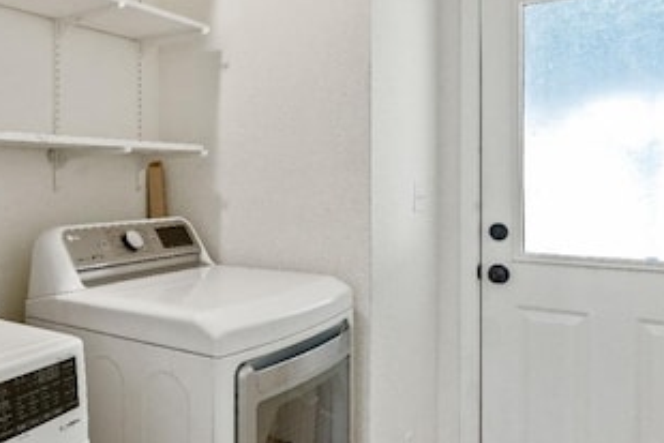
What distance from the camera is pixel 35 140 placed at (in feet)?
4.94

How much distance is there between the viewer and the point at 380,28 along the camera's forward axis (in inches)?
82.0

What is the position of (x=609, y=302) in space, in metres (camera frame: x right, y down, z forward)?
(0.91, 0.27, 2.51)

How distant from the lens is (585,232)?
2.54 m

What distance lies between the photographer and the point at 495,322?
2656 mm

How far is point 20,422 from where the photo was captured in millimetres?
945

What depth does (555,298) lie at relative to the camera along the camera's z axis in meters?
2.57

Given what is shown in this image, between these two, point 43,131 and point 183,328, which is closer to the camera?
point 183,328

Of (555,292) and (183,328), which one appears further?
(555,292)

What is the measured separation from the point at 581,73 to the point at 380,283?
3.53 feet

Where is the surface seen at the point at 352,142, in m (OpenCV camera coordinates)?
(0.05, -0.24, 2.05)

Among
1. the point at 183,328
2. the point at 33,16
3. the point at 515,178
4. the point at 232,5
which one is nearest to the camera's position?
the point at 183,328

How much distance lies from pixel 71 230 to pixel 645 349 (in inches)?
75.6

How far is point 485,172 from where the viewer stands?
2.64 metres

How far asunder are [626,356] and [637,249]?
36cm

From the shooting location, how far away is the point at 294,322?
5.22 feet

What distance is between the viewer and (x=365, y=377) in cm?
206

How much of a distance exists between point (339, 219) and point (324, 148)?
226 mm

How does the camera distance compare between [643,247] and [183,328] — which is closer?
[183,328]

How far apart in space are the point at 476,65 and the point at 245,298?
4.88ft

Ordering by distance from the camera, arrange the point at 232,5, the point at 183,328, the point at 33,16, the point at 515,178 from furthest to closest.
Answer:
the point at 515,178 > the point at 232,5 > the point at 33,16 > the point at 183,328

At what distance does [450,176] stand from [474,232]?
0.75ft

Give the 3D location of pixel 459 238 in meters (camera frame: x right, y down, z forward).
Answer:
(0.46, 0.06, 2.69)
